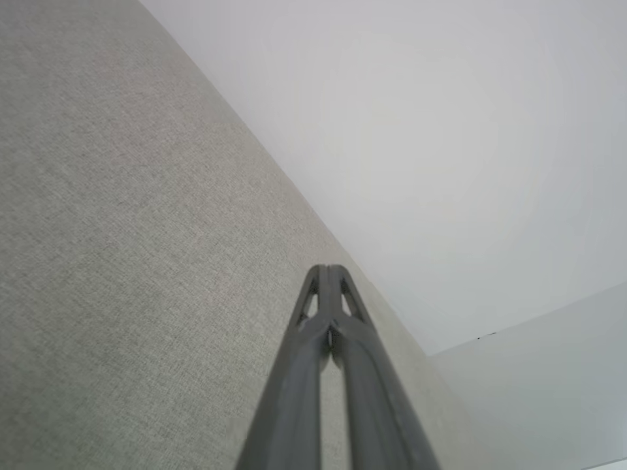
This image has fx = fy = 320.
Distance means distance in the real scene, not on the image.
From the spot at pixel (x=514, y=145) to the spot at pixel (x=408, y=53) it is 10.4 inches.
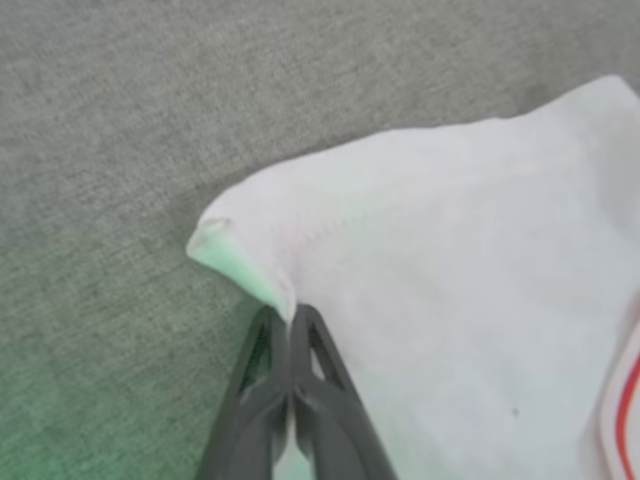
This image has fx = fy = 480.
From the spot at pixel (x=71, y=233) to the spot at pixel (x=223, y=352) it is 2.0 inches.
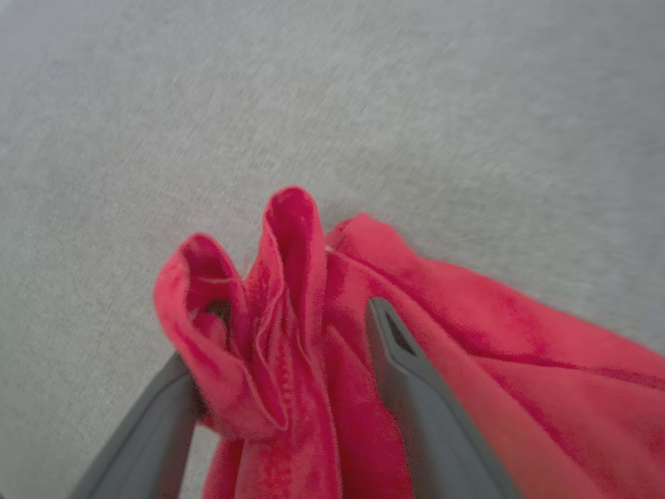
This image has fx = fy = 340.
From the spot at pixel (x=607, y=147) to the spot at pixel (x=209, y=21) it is 10.6 inches.
